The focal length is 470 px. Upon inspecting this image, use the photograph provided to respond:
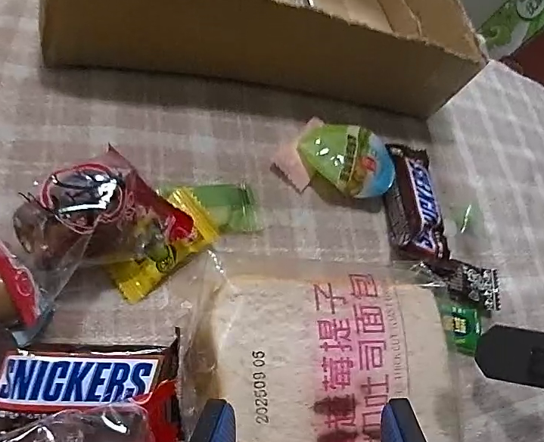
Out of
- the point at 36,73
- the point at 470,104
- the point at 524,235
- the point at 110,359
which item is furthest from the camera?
the point at 470,104

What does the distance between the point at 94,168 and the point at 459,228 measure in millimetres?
215

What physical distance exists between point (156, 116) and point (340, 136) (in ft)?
0.31

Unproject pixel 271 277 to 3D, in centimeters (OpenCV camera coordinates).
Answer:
(0.0, 1.9, 15.7)

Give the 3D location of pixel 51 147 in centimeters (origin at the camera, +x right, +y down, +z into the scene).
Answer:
(-9.9, -3.5, 19.2)

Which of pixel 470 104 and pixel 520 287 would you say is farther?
pixel 470 104

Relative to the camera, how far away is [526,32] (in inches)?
32.12

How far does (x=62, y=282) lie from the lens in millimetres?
151

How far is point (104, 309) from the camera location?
16.9 cm

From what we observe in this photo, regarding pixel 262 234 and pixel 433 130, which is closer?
pixel 262 234

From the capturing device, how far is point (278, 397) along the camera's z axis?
0.463ft

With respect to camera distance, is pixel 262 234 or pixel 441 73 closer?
pixel 262 234

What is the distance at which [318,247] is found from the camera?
0.732 ft

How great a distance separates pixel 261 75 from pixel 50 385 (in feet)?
0.61

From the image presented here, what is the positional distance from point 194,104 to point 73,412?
0.532 ft

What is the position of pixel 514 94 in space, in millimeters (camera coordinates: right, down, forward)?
(235, -133, 406)

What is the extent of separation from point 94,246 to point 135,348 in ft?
0.12

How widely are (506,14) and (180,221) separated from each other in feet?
3.21

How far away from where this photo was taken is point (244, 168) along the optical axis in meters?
0.23

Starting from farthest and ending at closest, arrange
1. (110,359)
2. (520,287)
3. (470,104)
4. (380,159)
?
(470,104), (520,287), (380,159), (110,359)

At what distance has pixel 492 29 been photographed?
2.921 ft

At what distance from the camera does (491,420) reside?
0.21 metres

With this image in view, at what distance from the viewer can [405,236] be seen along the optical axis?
23.1 centimetres
